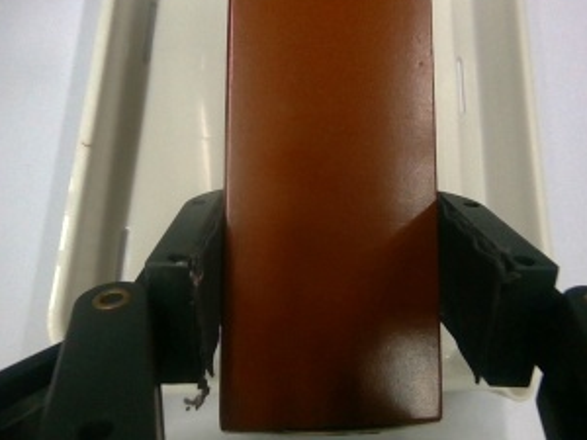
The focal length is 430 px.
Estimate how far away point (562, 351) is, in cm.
6.3
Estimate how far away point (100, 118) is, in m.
0.17
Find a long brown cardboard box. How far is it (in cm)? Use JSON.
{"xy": [329, 167], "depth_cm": 8.1}
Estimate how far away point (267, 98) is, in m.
0.08
